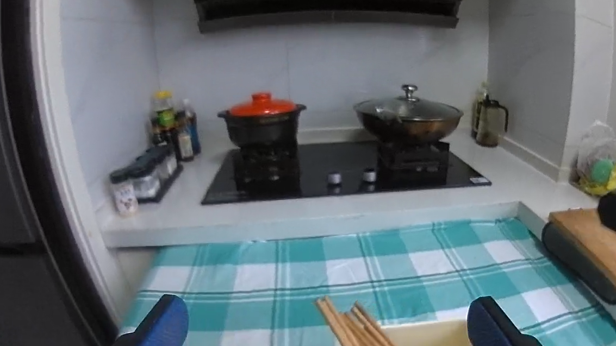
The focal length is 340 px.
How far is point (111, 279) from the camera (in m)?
0.695
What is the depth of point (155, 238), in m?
0.694
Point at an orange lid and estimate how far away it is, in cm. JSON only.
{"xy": [263, 104], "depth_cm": 87.4}
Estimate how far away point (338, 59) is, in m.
1.115
